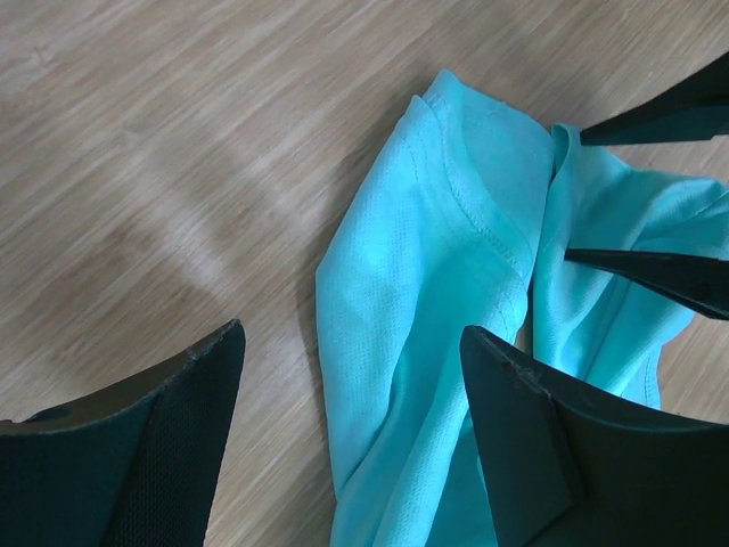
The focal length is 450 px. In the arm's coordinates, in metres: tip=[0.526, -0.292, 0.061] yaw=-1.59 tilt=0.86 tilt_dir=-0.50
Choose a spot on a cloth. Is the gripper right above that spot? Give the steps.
Cloth: pixel (431, 255)
Where the gripper would land: (321, 313)
Offset right in the picture ≈ 0.055 m
Offset up in the picture ≈ 0.020 m
Picture right, in the arm's axes = (cos(yaw), sin(yaw)) = (cos(-1.59), sin(-1.59)) = (-0.019, -1.000)
Picture up, in the arm's axes = (-sin(yaw), cos(yaw)) = (1.000, -0.019)
Move = offset right · picture right + offset up · picture up = 0.055 · (-0.019, -1.000) + 0.020 · (1.000, -0.019) = (0.019, -0.055) m
New position = tip + move = (0.526, -0.292) + (0.019, -0.055) = (0.545, -0.347) m
Length of the move = √(0.019² + (-0.055)²) = 0.058 m
Lined up (within 0.02 m)? 0.058 ≥ 0.02, so no
